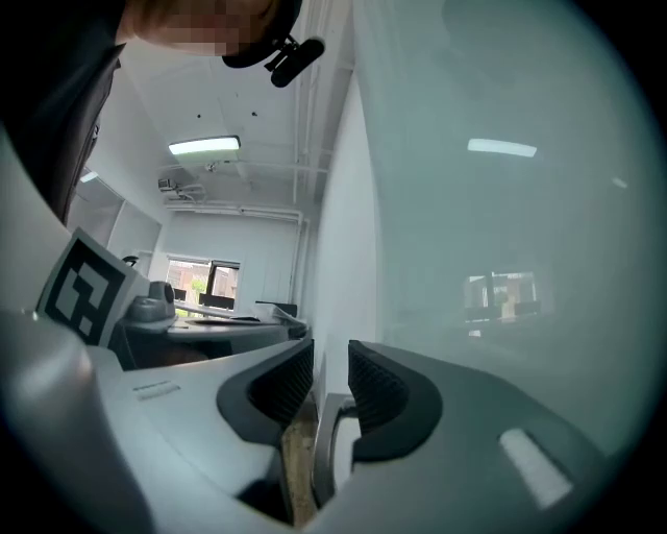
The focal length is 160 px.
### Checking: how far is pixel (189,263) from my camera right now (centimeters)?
Approximately 310.3 centimeters

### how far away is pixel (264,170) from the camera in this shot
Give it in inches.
Approximately 118.9 inches

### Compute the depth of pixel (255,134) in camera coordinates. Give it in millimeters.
Approximately 2178 millimeters

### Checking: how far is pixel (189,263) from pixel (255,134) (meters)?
Approximately 3.253 meters

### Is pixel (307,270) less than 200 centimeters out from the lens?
No

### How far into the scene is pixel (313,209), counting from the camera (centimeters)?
Approximately 364.4 centimeters

